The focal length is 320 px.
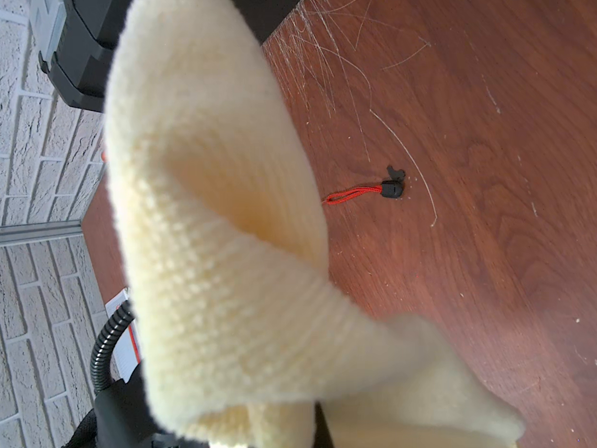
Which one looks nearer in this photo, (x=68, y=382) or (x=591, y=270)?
(x=591, y=270)

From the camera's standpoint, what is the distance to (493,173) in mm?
241

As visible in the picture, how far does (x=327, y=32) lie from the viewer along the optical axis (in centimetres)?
32.1

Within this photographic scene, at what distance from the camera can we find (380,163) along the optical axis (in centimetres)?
29.9

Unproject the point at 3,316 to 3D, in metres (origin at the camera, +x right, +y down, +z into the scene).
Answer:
(-0.732, 0.215, 0.794)

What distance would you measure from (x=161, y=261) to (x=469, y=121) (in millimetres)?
259

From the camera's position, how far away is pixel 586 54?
0.660 feet

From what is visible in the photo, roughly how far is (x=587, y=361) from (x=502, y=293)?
2.43 inches

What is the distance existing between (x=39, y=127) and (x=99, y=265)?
0.340 metres

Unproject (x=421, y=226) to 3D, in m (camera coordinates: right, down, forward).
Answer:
(0.106, 0.002, 0.280)

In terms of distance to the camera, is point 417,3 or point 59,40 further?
point 59,40

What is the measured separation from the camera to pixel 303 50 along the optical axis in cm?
34.2

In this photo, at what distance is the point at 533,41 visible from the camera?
0.217 m

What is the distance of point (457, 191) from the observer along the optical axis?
0.848 ft

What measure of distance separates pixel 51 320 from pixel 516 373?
1031 mm

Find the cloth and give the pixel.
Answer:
[209, 246]

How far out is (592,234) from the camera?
208mm

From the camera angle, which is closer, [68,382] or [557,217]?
[557,217]
